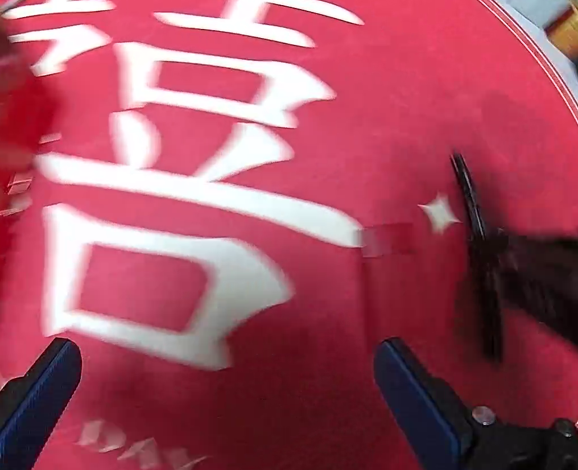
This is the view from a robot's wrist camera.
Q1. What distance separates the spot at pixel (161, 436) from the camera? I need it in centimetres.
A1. roughly 14.6 cm

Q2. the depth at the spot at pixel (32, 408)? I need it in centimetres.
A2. roughly 6.1 cm

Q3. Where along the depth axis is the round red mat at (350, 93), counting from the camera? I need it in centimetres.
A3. roughly 20.0 cm

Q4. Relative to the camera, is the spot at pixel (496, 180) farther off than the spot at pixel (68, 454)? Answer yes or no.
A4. yes

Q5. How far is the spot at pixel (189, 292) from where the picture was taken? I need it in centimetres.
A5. roughly 16.2 cm

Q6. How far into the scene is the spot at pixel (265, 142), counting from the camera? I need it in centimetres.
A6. roughly 18.3 cm

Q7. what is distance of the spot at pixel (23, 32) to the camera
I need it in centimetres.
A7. roughly 16.4 cm

